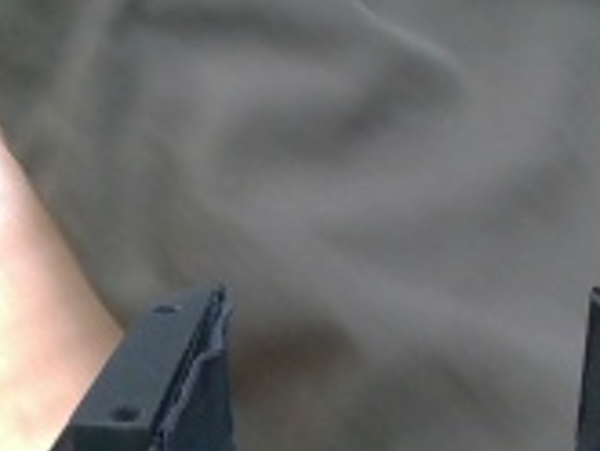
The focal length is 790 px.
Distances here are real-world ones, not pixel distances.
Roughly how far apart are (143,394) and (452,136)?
0.473ft

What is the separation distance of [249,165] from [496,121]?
6.9 centimetres

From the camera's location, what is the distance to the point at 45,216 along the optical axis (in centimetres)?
19.6

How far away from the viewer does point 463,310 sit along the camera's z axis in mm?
171

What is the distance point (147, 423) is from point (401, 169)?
134 millimetres

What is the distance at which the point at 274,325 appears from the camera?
0.537ft

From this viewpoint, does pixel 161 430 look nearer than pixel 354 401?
Yes

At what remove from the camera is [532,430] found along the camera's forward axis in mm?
152

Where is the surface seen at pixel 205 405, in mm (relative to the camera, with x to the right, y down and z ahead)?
(-10, 20, 86)

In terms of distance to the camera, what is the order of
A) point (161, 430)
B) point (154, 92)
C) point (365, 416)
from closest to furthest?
point (161, 430)
point (365, 416)
point (154, 92)

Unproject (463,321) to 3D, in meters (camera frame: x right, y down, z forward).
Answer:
(0.035, 0.021, 0.168)

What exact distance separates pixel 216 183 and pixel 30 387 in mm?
60

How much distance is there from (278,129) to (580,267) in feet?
0.262

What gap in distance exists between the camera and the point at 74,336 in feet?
0.576

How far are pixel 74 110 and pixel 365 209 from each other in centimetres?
7.4

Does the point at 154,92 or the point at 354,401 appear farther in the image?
the point at 154,92

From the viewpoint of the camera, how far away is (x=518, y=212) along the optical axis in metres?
0.193

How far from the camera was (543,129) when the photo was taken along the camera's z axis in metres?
0.211

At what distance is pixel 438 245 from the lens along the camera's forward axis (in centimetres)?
18.2

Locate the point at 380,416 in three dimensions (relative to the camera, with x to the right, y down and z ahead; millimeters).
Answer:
(16, 38, 153)

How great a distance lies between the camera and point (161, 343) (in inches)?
3.44

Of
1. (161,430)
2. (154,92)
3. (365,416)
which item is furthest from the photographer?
(154,92)
